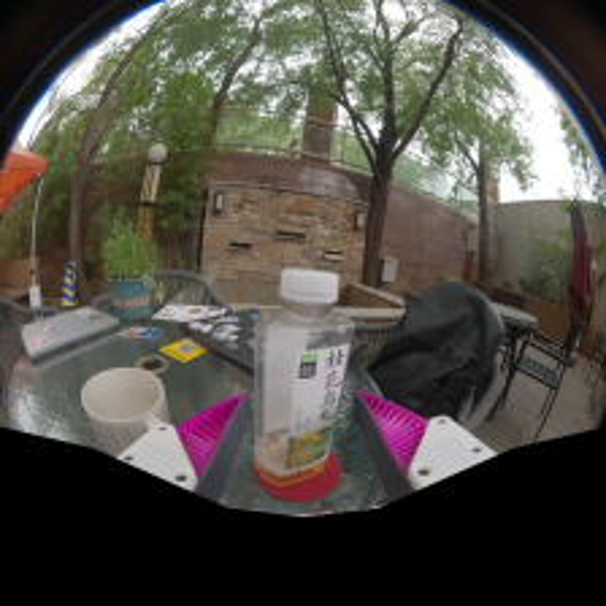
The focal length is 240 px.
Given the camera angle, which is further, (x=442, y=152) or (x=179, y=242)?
(x=442, y=152)

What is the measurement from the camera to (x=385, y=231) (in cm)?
386.8

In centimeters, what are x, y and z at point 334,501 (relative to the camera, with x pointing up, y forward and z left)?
(-16.5, 13.9, -2.4)

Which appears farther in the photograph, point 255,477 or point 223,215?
point 223,215

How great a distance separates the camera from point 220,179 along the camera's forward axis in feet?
9.792

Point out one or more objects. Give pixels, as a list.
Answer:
- desk (68,407)
- water bottle (304,380)
- white cup (123,407)

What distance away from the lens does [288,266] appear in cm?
351.7

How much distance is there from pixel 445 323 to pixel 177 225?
2.826 metres

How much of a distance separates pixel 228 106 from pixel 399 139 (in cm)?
294.9

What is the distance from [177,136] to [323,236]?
2606 millimetres

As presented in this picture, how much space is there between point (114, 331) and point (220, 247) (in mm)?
3008

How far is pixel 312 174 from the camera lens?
3.376m

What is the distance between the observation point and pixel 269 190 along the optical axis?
10.411ft

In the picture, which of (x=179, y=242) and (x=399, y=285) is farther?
(x=399, y=285)

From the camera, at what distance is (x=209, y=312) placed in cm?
56.7

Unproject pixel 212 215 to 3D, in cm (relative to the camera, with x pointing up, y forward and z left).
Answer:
(122.4, 300.9, 130.2)

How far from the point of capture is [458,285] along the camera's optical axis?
454 mm

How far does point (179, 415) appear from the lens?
0.215 metres
